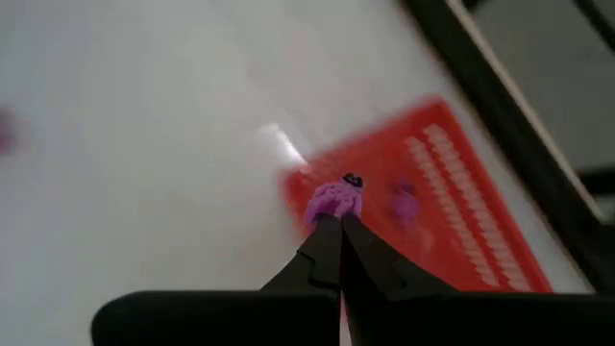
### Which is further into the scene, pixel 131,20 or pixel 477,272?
Pixel 131,20.

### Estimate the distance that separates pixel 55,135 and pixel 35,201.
52 mm.

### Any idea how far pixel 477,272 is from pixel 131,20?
346 mm.

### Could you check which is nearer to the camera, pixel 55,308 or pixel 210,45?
Pixel 55,308.

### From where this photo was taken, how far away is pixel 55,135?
243 mm.

